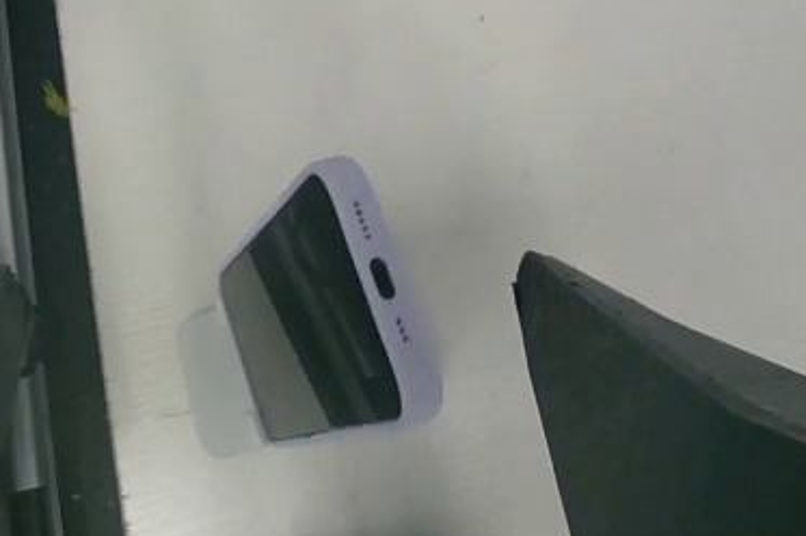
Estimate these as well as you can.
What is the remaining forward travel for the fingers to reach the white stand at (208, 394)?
about 9.1 centimeters
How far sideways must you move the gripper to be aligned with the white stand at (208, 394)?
3.2 centimeters to the left
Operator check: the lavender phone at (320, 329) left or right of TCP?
right
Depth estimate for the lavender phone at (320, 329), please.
about 25.1 centimeters
